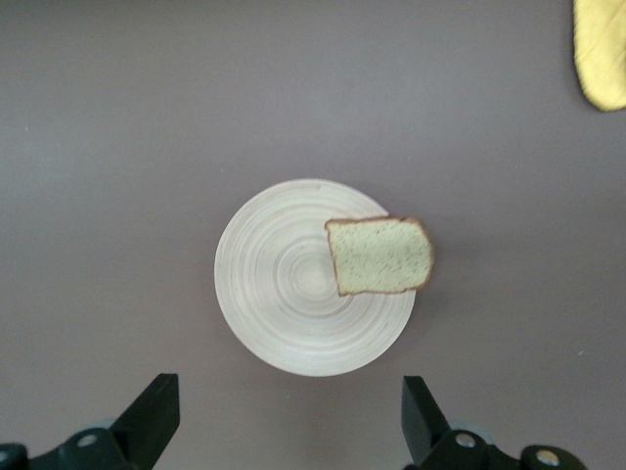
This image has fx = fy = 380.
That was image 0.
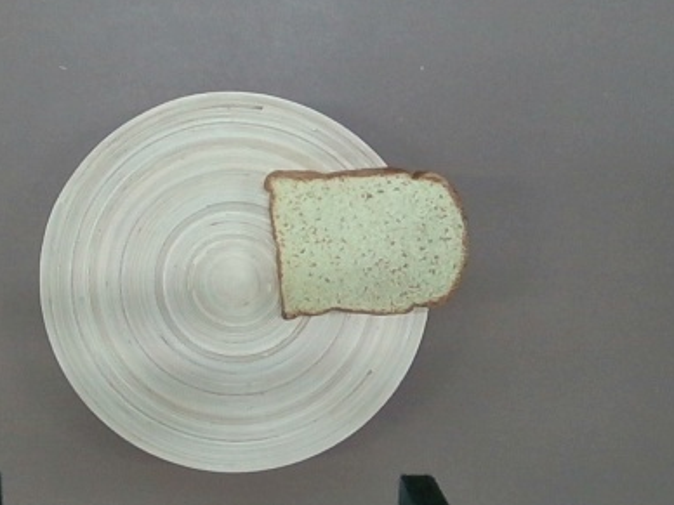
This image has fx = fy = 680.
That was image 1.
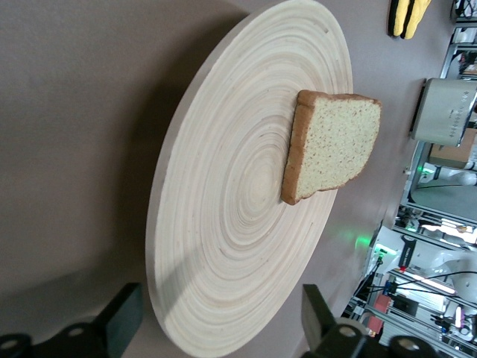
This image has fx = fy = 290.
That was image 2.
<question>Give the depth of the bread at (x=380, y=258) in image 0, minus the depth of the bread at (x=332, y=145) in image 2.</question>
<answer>21.9 cm</answer>
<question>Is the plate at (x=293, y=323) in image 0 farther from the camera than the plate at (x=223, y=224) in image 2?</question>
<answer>yes</answer>
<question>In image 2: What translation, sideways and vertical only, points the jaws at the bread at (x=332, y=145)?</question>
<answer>right: 10.6 cm / up: 8.8 cm</answer>
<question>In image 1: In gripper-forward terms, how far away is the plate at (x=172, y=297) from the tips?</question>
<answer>about 37.8 cm</answer>
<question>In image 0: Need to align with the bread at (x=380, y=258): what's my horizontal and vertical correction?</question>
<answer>right: 9.8 cm / up: 0.5 cm</answer>
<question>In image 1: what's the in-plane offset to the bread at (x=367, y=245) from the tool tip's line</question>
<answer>right: 9.9 cm / up: 2.4 cm</answer>
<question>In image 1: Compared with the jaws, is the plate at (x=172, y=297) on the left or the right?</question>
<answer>left</answer>
